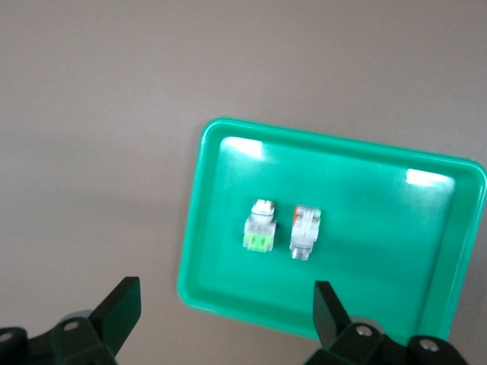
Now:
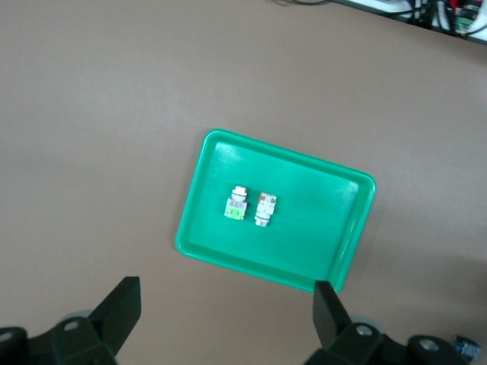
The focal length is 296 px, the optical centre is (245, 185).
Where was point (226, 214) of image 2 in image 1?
[245, 245]
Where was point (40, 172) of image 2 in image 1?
[0, 206]
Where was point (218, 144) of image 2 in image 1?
[224, 140]
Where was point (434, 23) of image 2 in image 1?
out of view
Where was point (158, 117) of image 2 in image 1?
[138, 113]
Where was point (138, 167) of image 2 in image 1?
[119, 187]
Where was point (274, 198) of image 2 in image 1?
[317, 214]
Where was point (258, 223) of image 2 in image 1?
[295, 256]
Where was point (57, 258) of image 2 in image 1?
[32, 317]
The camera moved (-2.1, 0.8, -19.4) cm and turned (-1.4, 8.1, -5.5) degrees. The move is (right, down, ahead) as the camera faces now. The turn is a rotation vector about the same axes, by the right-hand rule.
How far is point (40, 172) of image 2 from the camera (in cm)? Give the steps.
In image 1: (0, 206)
Lens distortion: small
With the camera's turn undone = (0, 206) rotated by (1.4, -8.1, 5.5) degrees = (-81, 172)
Disparity in x = -81 - 40 = -121 px
Pixels from centre = -81 - 245 = -326 px
Depth = (focal length × move right - pixels from centre × move ahead) / disparity = (296 × (-2.1) - (-326) × (-19.4)) / (-121) = (-621.6 - 6324.4) / (-121) = -6946 / (-121) = 57.4 cm
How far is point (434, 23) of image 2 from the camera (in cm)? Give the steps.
In image 1: out of view, so can't triangulate
Estimated depth ≈ 55.0 cm
